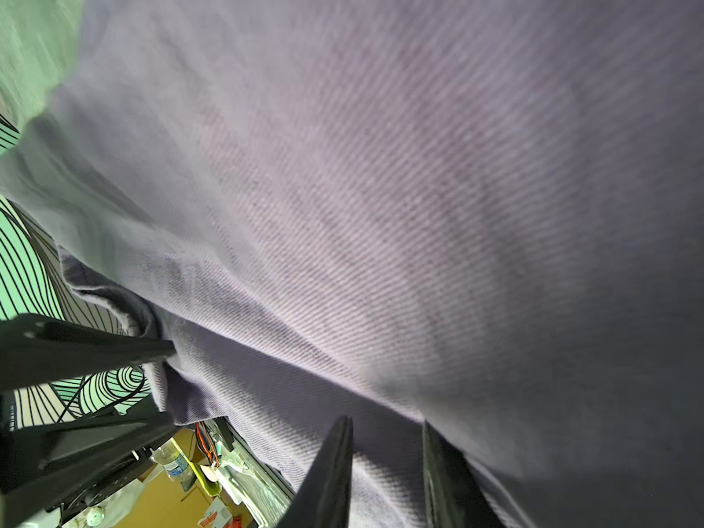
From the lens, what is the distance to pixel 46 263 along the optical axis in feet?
1.857

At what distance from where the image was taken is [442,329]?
7.0cm

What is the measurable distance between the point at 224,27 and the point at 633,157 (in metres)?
0.069

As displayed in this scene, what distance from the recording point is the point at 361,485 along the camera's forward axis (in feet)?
0.376

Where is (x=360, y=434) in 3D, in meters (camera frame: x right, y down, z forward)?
(0.004, 0.058, 0.108)

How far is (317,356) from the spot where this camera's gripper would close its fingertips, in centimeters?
3.2

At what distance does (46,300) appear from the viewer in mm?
581

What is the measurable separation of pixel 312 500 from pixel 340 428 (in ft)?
0.075

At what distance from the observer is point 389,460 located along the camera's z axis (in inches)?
3.98

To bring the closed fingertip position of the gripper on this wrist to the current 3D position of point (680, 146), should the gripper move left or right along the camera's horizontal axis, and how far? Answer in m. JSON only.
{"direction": "right", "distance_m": 0.035}

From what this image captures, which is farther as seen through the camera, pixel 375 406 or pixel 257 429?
pixel 257 429

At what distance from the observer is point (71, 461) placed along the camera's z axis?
178 millimetres

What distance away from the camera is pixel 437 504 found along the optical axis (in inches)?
2.66

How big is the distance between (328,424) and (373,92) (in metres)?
0.115

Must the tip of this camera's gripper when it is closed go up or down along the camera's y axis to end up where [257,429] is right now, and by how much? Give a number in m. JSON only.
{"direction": "down", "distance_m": 0.027}

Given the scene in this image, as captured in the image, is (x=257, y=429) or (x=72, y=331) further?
(x=72, y=331)

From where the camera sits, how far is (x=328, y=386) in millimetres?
124

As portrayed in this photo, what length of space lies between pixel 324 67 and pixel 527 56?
0.030 metres

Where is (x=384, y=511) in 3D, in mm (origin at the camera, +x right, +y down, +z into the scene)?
(13, 89, 114)

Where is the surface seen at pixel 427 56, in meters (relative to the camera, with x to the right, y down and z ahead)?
(0.011, -0.029, 0.043)

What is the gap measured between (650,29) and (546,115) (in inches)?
0.55

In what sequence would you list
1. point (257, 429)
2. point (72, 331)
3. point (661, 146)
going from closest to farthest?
point (661, 146) < point (257, 429) < point (72, 331)

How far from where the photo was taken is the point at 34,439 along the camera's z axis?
0.172m

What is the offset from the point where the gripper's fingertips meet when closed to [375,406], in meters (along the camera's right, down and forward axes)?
(0.000, -0.001, 0.014)

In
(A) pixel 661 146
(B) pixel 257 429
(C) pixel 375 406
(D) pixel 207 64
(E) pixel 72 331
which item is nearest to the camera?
(A) pixel 661 146

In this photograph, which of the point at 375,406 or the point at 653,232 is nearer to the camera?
the point at 653,232
